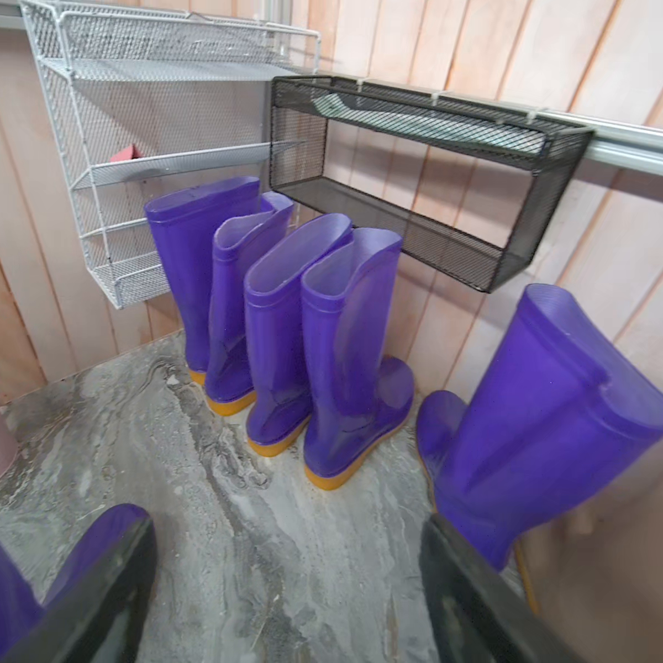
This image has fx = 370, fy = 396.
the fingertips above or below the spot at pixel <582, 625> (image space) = above
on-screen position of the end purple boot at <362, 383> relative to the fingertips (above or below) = above
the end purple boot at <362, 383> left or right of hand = right
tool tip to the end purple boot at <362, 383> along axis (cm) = 27
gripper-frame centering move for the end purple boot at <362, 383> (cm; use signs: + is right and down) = [7, 14]
